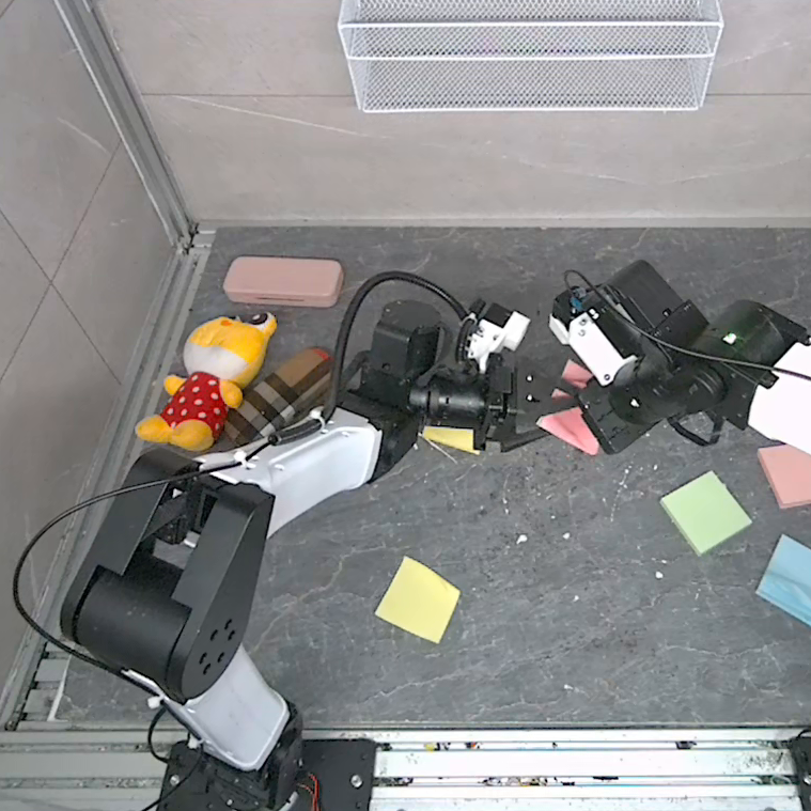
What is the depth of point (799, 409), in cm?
51.5
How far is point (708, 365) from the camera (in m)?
0.543
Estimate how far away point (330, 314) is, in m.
1.123
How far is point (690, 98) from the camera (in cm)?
97.7
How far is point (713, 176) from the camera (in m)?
1.207
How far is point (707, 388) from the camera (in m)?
0.541
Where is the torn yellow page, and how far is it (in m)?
(418, 599), 0.867 m
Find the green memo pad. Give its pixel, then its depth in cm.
(705, 512), 92.7 cm
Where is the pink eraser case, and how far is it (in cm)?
(311, 282), 112.6 cm
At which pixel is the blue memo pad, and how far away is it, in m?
(808, 585), 0.866 m
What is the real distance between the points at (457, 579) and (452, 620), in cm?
4.5
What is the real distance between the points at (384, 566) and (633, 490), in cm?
30.8
